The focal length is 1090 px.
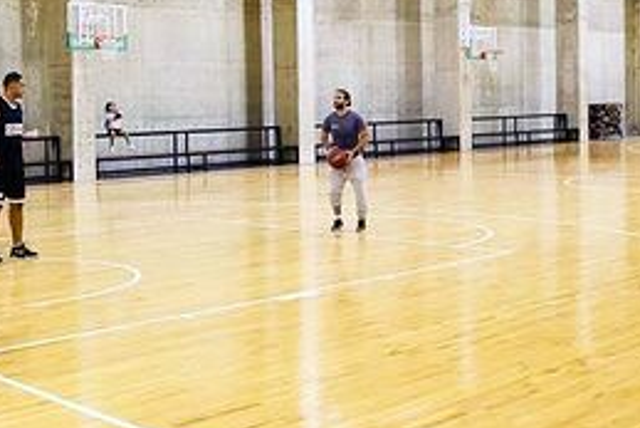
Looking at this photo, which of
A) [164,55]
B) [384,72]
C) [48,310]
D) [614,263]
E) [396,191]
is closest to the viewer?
[48,310]

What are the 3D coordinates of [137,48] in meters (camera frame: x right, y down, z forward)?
(-3.69, -3.34, 21.72)

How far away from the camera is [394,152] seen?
26.7 meters

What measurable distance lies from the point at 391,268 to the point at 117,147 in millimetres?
12588

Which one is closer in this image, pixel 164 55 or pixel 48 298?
pixel 48 298

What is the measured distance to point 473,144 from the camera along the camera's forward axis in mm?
29130

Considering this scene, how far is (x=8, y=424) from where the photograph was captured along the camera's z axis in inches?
211

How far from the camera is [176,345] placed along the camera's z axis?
7002 millimetres

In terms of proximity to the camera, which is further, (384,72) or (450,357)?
(384,72)

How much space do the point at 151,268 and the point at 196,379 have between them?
399cm

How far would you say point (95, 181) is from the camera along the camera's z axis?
1962 centimetres

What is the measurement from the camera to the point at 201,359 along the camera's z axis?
6621 millimetres

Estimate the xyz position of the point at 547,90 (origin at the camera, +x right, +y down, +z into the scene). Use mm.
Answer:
(6763, -3700, 32404)

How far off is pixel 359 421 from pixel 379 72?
22.1 m

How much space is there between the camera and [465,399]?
5.71m

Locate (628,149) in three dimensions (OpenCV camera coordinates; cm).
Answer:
(776, -164, 2753)

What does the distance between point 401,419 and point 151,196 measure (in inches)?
481

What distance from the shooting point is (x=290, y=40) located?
2319cm

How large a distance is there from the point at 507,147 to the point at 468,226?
55.5 ft

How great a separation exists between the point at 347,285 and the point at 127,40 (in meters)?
12.6

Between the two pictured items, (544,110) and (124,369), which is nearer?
(124,369)

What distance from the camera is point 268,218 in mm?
13912

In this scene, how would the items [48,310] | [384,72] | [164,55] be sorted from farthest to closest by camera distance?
[384,72], [164,55], [48,310]
